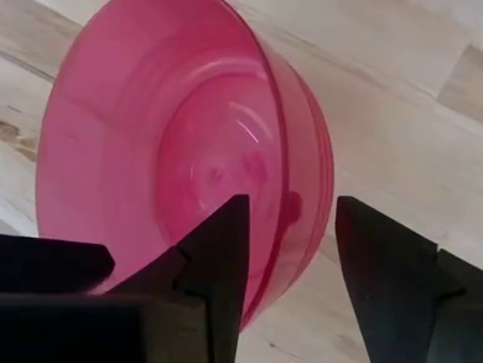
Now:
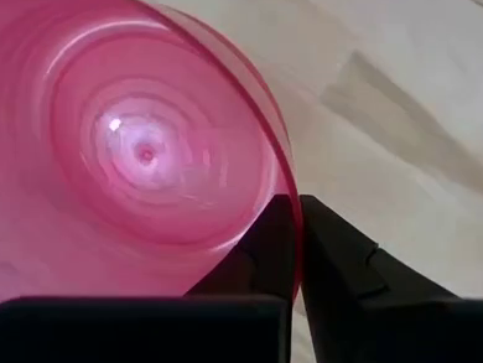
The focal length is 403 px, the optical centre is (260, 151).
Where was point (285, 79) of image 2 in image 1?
[395, 83]
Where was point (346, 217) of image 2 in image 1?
[476, 217]
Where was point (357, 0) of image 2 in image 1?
out of view
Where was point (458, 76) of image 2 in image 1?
out of view
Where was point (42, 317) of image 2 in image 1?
on the gripper
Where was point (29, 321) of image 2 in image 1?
on the gripper
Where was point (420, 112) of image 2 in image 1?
out of view
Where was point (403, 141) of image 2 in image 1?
out of view
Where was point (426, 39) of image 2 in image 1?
out of view
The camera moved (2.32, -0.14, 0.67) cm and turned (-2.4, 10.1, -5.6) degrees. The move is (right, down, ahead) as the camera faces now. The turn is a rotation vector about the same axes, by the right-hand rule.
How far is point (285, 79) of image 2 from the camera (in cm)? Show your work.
Same point in image 1: (395, 83)
Lens distortion: small
Corrected for the turn = (395, 83) rotated by (2.4, -10.1, 5.6) degrees = (327, 78)
Disparity in x = 327 - 285 = 42 px
Pixels from centre = 327 - 260 = 67 px
Depth = (focal length × move right - pixels from centre × move ahead) / disparity = (403 × 2.32 - 67 × 0.67) / 42 = (934.96 - 44.89) / 42 = 890.07 / 42 = 21.2 cm
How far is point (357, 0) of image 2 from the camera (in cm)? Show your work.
Same point in image 1: out of view, so can't triangulate
Depth by eye ≈ 20.3 cm
